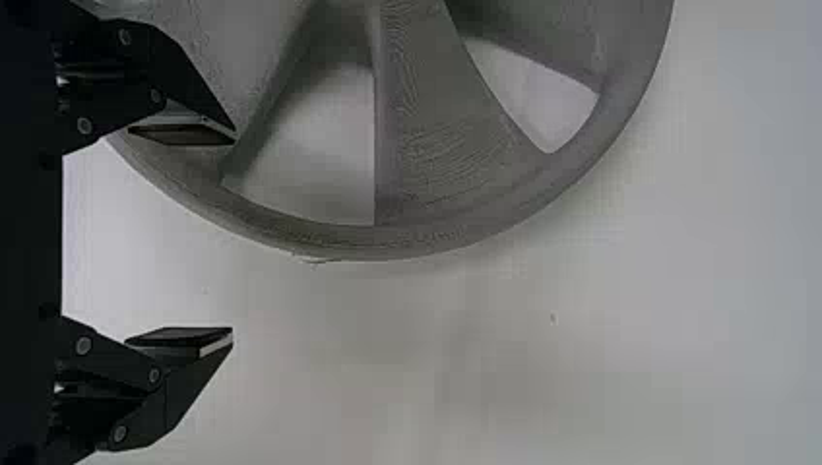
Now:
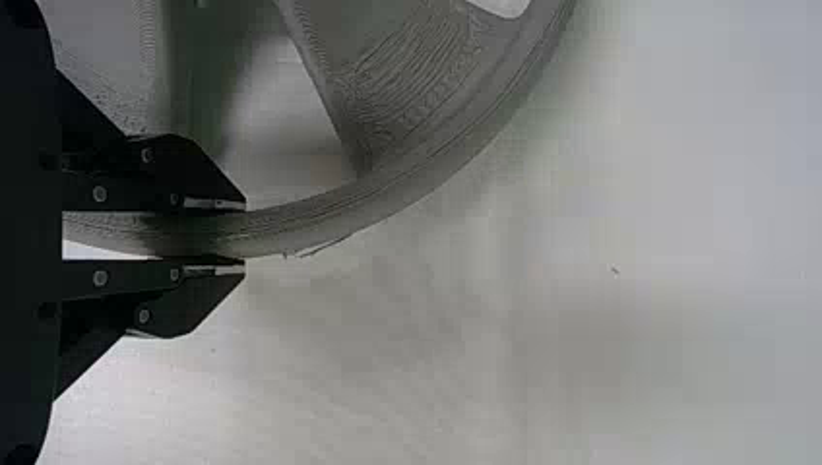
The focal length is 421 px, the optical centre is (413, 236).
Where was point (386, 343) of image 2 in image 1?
[351, 326]
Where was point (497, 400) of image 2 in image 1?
[429, 395]
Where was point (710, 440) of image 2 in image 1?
out of view
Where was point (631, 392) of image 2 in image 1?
[536, 416]
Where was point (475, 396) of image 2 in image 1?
[412, 387]
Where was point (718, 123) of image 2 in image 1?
[666, 222]
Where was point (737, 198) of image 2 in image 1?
[663, 286]
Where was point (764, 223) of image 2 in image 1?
[678, 312]
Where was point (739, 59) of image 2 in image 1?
[697, 176]
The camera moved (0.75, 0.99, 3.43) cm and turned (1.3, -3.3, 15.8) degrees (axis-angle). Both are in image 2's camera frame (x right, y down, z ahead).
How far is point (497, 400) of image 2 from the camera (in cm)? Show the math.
Match in image 1: (429, 395)
Lens distortion: small
Without the rotation = (429, 395) rotated by (-1.3, 3.3, -15.8) degrees = (498, 393)
Shift in y = 393 - 400 = -7 px, too small to triangulate
Estimated depth: about 19.4 cm
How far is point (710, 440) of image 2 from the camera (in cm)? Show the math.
Match in image 1: out of view, so can't triangulate
Estimated depth: about 19.2 cm
